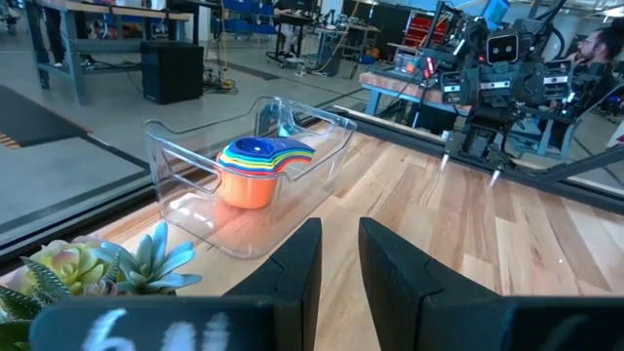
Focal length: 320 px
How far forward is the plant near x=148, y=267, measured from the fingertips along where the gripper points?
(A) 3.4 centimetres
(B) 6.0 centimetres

(B)

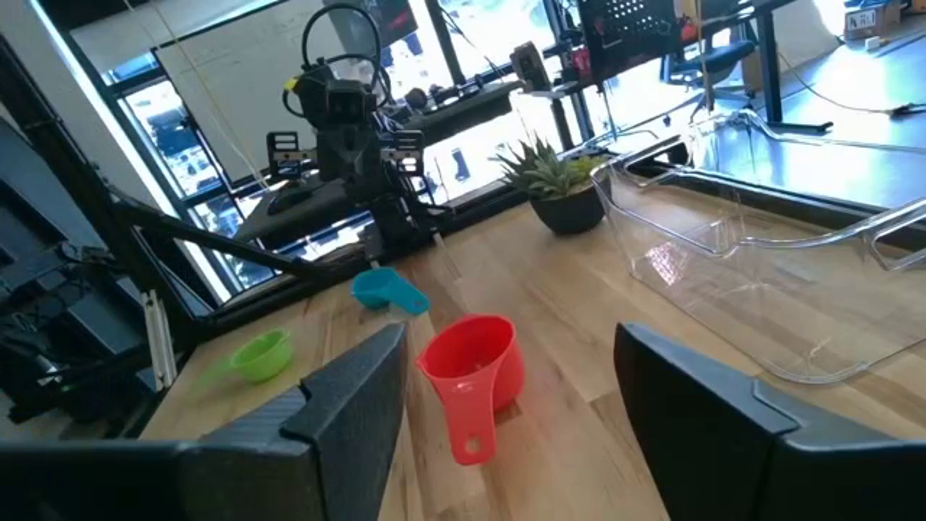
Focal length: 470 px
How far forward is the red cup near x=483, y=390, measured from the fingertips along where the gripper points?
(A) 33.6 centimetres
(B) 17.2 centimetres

(B)

